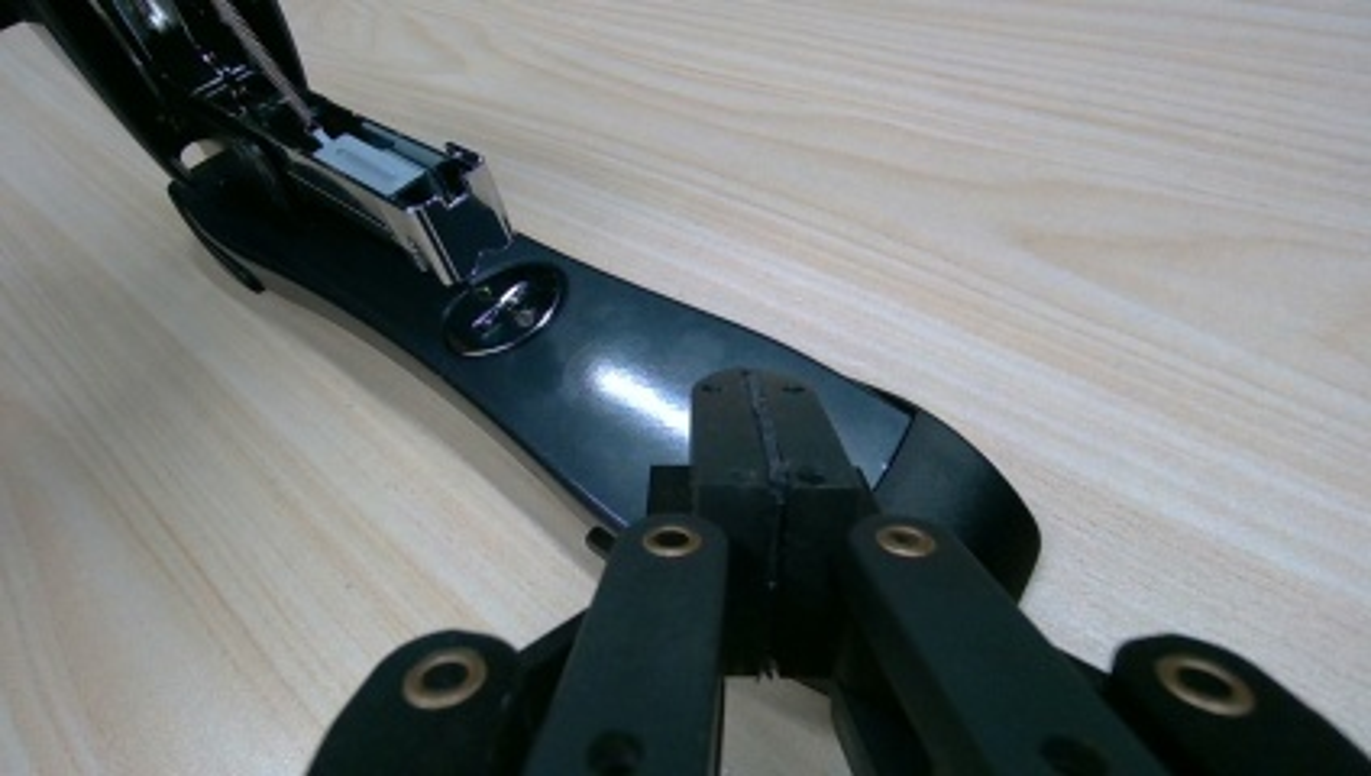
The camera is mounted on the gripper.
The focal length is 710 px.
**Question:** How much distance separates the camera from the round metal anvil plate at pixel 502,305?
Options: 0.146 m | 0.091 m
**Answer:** 0.146 m

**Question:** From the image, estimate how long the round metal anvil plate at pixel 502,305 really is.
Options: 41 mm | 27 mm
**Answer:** 27 mm

